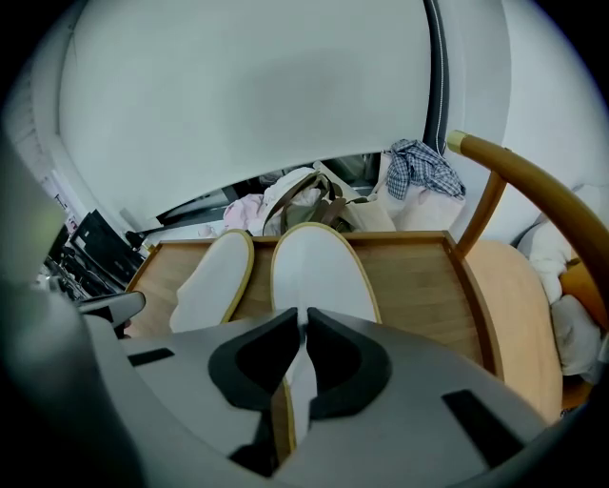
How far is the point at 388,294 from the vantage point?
131 millimetres

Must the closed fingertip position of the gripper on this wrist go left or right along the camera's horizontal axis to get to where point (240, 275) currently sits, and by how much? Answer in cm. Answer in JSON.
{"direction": "left", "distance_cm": 7.9}

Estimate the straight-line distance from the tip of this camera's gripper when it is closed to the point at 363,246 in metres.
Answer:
0.116

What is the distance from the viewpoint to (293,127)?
1.334ft

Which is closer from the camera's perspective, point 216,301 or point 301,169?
point 216,301

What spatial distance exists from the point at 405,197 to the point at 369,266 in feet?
1.180

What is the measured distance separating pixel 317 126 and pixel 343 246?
459mm

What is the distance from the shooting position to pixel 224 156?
48.0cm

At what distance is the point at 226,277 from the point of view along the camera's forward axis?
173mm

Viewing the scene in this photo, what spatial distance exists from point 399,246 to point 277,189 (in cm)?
45.7

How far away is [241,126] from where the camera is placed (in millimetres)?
396

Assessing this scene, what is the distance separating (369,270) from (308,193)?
0.339 meters

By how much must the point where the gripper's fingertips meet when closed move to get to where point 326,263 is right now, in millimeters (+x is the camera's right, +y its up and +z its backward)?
(30, 29, -44)

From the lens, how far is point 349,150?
0.462 metres

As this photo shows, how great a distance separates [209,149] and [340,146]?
50.3 cm

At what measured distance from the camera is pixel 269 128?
1.338 feet

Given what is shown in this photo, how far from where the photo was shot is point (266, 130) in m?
0.413

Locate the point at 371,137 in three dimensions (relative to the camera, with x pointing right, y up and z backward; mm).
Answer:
(232, 364, -416)

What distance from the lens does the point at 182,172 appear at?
516 millimetres

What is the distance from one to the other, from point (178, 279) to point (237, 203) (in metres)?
0.481

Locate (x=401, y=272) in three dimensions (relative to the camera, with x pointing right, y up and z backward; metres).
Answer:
(0.107, -0.035, -0.142)

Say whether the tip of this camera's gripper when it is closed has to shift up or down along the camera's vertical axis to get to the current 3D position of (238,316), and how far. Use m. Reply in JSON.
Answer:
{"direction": "down", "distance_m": 0.039}

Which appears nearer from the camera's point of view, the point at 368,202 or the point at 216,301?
the point at 216,301

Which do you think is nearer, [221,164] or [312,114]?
[312,114]

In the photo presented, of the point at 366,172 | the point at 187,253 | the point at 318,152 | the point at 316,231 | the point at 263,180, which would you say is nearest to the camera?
the point at 316,231

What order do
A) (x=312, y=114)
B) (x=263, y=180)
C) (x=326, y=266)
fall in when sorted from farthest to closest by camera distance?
(x=263, y=180) > (x=312, y=114) > (x=326, y=266)

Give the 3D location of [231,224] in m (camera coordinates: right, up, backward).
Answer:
(-0.346, 0.078, -0.629)
